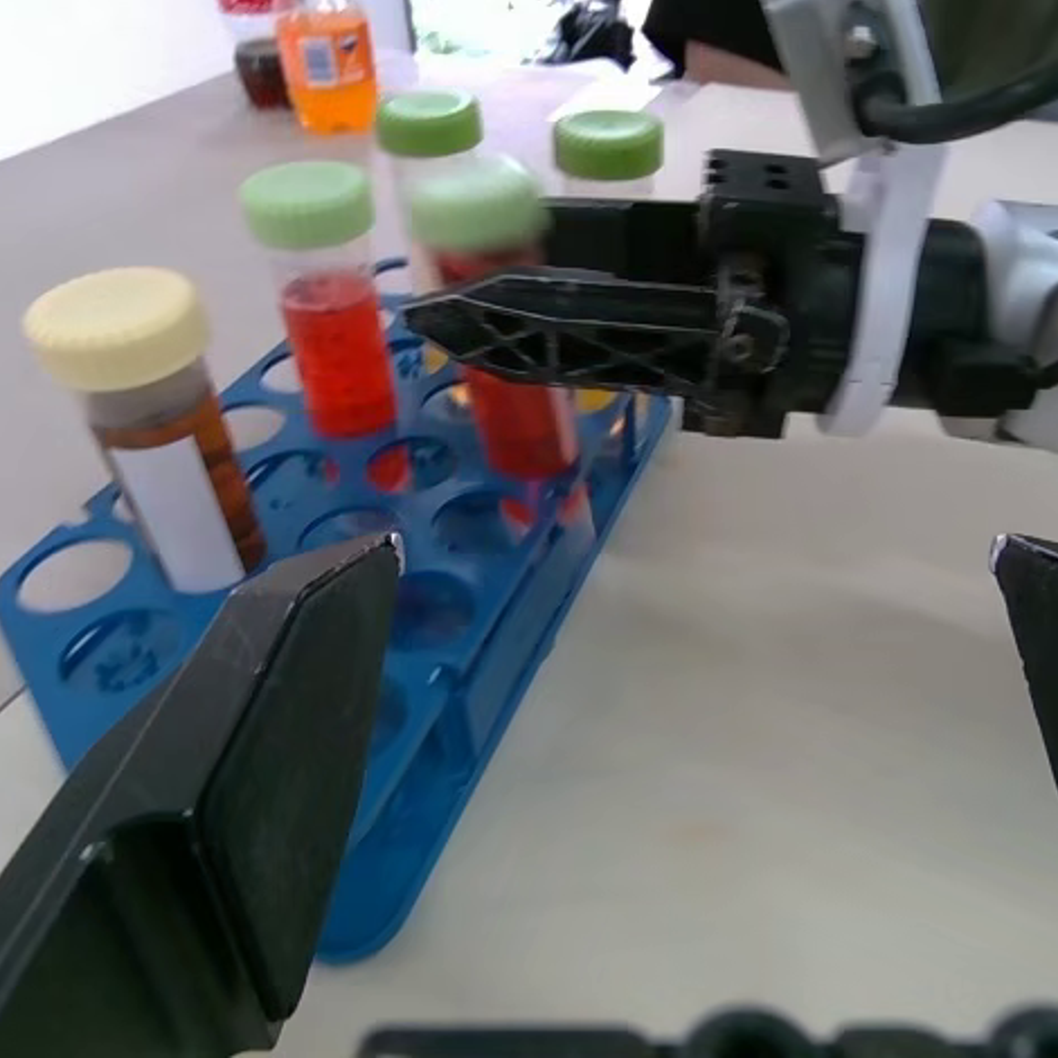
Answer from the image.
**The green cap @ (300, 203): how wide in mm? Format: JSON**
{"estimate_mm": 33}

